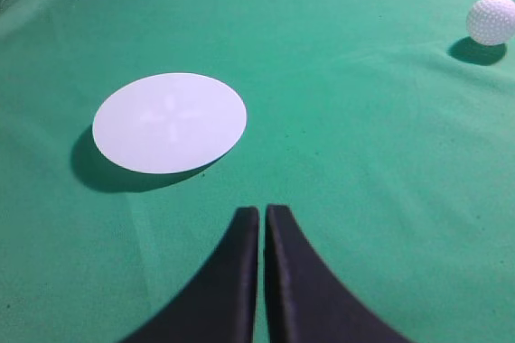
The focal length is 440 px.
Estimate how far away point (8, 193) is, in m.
0.323
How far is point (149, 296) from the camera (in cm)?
24.7
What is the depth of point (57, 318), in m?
0.245
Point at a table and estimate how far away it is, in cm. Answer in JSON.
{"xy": [355, 156], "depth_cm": 30.5}
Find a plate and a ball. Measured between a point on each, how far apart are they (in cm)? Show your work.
Plate: pixel (169, 123), depth ≈ 35.0 cm
Ball: pixel (493, 19), depth ≈ 35.6 cm
Gap in the image plane ≈ 27.0 cm
Depth gap = 35.6 - 35.0 = 0.6 cm
Total distance = √(gap in the image plane² + depth gap²) = √(27.0² + 0.6²) = 27.0 cm
